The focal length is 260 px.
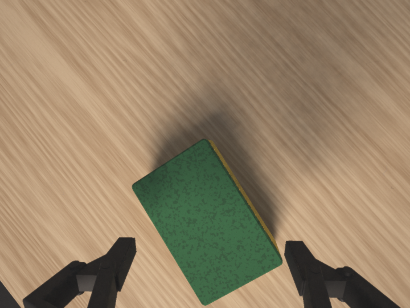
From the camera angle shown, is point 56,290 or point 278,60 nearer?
point 56,290

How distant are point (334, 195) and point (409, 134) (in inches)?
2.53

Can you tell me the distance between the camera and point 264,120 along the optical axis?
187 mm

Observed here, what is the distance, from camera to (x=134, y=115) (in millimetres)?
200

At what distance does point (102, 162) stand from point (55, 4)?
133mm

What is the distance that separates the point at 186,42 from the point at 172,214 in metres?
0.126

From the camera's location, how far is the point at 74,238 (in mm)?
211

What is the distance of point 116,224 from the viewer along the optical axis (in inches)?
8.08

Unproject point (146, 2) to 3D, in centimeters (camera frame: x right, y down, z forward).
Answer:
(-4.5, -11.7, 19.6)

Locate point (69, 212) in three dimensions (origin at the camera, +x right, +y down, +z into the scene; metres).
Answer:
(-0.112, 0.048, 0.211)

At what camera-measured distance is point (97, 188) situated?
20.7 centimetres

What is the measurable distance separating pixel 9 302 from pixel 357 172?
1323 millimetres

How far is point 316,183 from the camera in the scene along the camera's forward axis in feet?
0.599

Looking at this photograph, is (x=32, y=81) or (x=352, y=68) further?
(x=32, y=81)

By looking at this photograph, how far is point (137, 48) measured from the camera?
199mm

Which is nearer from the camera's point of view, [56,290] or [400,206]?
[56,290]

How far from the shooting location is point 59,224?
0.212 metres
